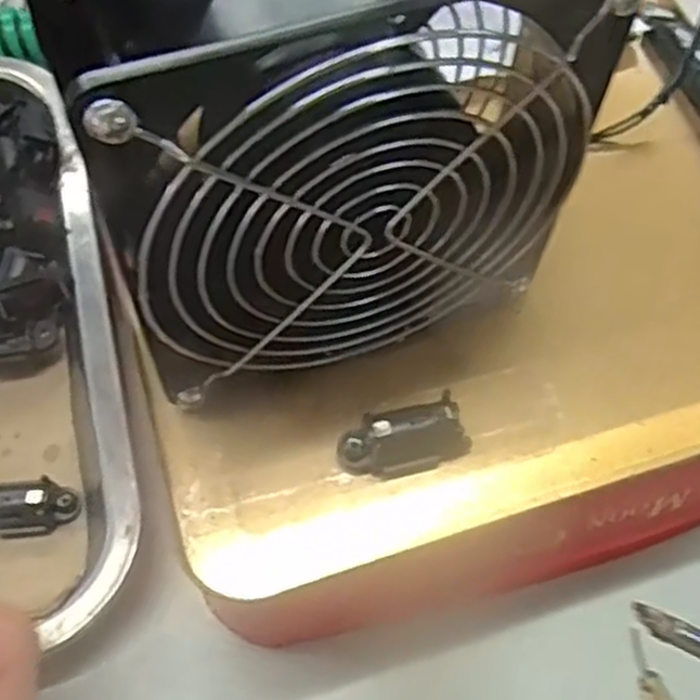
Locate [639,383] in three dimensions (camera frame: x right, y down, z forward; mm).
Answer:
(91, 10, 252)

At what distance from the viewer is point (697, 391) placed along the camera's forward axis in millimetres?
251

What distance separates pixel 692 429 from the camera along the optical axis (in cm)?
24.3

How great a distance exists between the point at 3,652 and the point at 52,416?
142 mm

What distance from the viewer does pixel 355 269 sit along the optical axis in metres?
0.21

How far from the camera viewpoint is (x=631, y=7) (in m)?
0.17

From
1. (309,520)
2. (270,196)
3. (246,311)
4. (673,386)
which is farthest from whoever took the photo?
(673,386)

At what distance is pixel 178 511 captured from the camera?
0.23 meters

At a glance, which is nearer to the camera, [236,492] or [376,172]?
[376,172]

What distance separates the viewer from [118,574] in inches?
10.36

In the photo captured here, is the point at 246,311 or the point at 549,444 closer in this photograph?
the point at 246,311

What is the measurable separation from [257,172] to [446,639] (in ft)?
0.57

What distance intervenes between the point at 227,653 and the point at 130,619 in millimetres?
33

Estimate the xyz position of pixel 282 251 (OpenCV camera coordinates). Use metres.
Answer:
(-0.016, -0.023, 0.192)

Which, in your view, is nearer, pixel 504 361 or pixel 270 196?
pixel 270 196

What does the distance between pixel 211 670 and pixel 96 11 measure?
0.658ft

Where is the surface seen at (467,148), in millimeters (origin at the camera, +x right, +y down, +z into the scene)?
(27, -46, 185)

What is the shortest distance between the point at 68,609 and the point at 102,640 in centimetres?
1.5

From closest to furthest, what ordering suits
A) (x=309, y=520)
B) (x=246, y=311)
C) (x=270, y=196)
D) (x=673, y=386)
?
(x=270, y=196) → (x=246, y=311) → (x=309, y=520) → (x=673, y=386)

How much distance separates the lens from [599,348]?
0.26 meters

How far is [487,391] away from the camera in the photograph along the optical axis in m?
0.25

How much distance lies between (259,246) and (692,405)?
146 millimetres

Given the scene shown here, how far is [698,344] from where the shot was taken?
10.26 inches
